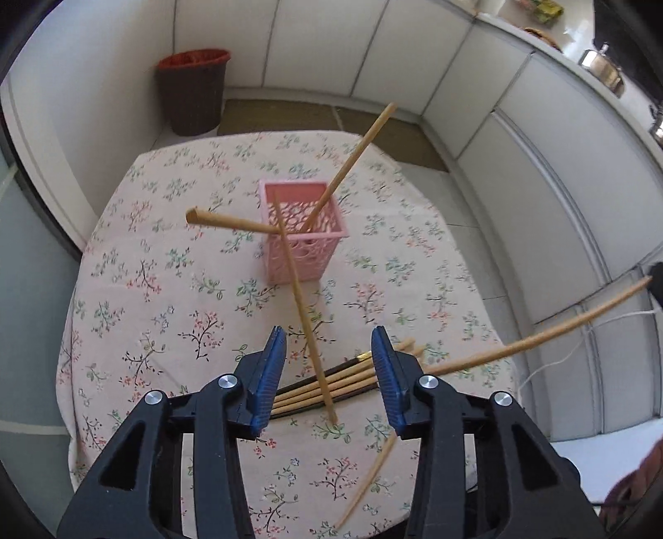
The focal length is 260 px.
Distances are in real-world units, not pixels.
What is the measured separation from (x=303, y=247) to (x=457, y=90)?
1149 mm

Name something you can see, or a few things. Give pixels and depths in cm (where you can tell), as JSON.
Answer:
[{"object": "long chopstick", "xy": [539, 336]}, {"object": "brown waste bin", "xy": [193, 98], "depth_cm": 61.5}, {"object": "light wooden chopstick", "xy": [305, 315]}, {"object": "pink basket", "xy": [301, 236], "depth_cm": 22.2}, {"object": "floral-clothed table", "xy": [166, 299], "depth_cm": 25.7}]

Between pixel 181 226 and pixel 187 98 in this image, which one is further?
pixel 187 98

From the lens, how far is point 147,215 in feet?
0.972

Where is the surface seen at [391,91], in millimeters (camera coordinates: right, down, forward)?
(284, -861, 980)

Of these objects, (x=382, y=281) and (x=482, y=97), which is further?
(x=482, y=97)

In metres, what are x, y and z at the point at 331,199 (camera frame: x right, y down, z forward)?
(0.000, -0.074, 0.256)

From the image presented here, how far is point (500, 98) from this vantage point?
0.635 meters

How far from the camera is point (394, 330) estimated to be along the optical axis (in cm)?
31.6

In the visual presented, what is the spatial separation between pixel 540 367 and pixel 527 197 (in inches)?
22.21

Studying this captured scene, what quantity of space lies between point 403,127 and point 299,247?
3.947 ft

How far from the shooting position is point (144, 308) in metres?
0.243

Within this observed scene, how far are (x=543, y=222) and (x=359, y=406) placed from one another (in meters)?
0.775

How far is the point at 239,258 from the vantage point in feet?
1.005

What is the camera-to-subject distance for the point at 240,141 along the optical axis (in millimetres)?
394

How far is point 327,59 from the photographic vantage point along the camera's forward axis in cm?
80.1

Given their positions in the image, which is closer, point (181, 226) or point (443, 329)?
point (181, 226)

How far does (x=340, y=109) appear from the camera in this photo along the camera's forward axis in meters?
1.058
